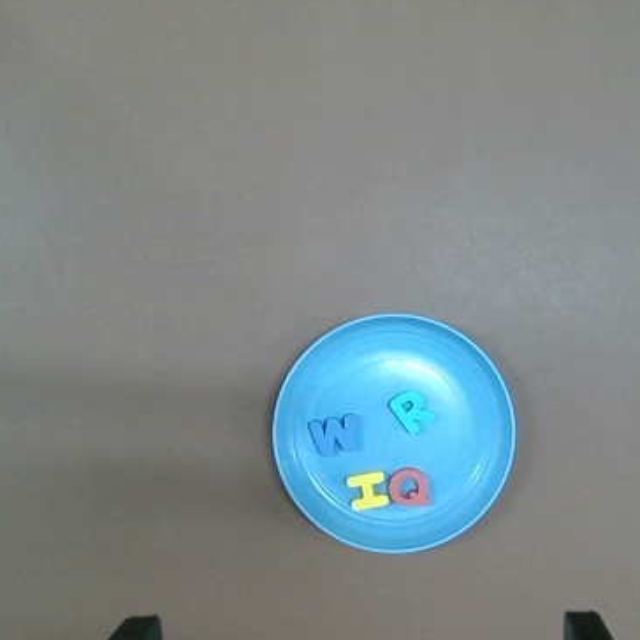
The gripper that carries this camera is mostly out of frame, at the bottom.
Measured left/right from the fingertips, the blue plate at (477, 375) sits 7.0 cm to the right.
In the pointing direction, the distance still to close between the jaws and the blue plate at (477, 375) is 40.6 cm.
